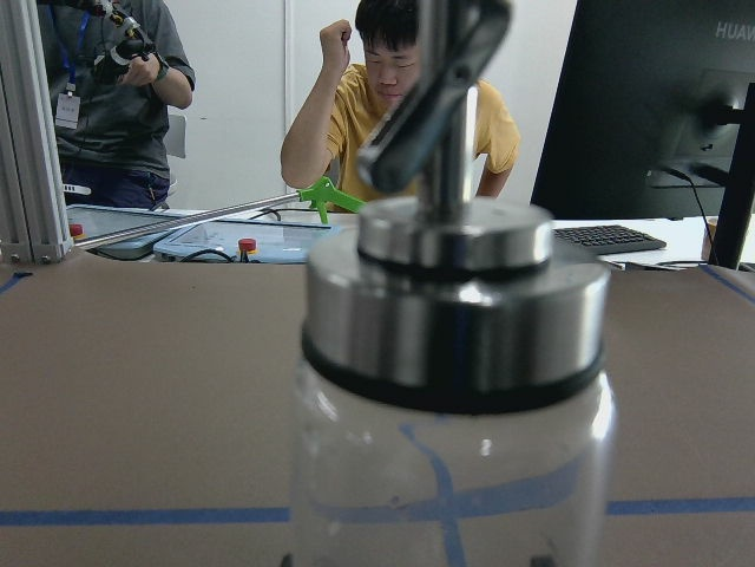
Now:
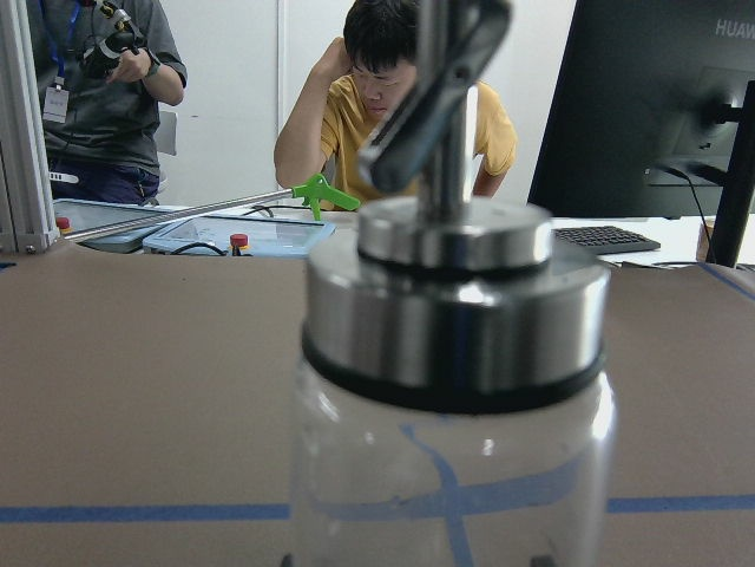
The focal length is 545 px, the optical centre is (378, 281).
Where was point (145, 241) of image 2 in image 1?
[156, 246]
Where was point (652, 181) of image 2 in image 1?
[654, 182]
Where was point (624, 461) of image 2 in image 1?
[615, 464]
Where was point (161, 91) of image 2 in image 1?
[170, 95]
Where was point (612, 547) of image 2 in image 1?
[599, 548]
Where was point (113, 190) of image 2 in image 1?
[125, 194]
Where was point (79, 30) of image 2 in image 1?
[89, 36]
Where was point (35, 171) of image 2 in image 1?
[49, 181]
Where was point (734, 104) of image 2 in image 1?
[735, 106]
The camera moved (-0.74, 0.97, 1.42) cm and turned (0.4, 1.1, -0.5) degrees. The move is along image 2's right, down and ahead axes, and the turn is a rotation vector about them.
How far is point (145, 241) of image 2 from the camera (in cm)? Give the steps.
Same point in image 1: (156, 246)
Lens distortion: small
With the camera's turn undone = (156, 246) rotated by (-0.4, -1.1, 0.5) degrees = (144, 248)
Shift in y = 248 - 241 = 7 px, too small to triangulate
Depth ≈ 90.0 cm
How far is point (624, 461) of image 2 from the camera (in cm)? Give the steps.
Same point in image 1: (615, 464)
Lens distortion: small
With the camera's turn undone = (615, 464) rotated by (-0.4, -1.1, 0.5) degrees = (602, 469)
Shift in x = 602 - 624 = -22 px
Pixels from centre = 602 - 378 = 224 px
Depth = (focal length * move right - pixels from centre * move ahead) / shift = (545 * (-0.74) - 224 * 1.42) / (-22) = (-403.3 - 318.08) / (-22) = -721.38 / (-22) = 32.8 cm
